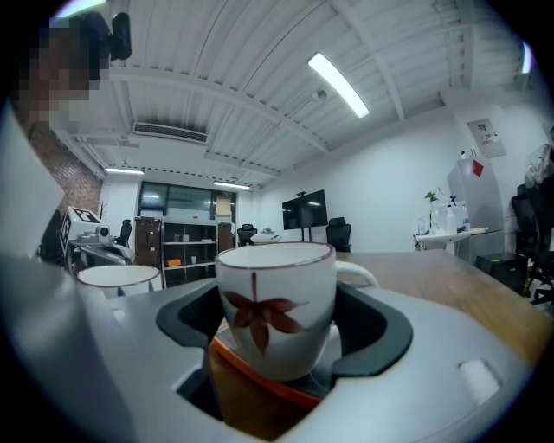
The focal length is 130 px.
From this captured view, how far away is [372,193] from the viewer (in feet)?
6.80

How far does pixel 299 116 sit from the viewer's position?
6.567ft

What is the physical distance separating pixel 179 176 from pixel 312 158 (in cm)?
427.2

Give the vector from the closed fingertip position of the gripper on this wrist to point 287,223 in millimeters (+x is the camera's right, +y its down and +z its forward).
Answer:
(229, 89, 3238)

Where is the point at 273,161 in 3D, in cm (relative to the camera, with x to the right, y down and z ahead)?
(-15.2, -164.5, 358.9)

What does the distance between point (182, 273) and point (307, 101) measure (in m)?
3.31

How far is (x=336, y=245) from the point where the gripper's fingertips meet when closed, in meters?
2.44

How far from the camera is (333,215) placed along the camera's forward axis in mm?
2683

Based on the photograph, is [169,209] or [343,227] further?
[169,209]

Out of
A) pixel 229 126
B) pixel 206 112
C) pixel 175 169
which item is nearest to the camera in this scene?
pixel 206 112

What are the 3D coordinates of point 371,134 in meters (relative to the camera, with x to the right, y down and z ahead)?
(1.879, -1.701, 2.046)

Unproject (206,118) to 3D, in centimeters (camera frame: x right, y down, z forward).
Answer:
(-133.0, -181.6, 185.7)

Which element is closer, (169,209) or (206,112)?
(206,112)

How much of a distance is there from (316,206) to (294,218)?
728mm

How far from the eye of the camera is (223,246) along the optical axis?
185.9 centimetres

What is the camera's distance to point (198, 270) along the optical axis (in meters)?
1.80

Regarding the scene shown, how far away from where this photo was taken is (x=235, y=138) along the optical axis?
2.50 meters

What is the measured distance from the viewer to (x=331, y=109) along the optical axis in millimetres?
1794

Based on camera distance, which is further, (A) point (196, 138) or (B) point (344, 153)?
(B) point (344, 153)

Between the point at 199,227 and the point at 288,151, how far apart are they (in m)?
2.71

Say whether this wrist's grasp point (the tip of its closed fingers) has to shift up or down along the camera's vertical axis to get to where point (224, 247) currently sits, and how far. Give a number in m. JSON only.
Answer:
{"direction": "down", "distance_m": 0.398}

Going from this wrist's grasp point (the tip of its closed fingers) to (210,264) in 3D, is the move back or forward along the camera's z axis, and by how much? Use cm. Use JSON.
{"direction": "forward", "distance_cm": 165.5}

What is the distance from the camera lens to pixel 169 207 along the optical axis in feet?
11.86

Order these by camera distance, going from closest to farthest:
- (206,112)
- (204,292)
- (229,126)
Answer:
(204,292)
(206,112)
(229,126)

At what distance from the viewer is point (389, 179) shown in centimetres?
182.4

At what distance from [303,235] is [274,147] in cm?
224.0

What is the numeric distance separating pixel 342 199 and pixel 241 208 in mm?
3519
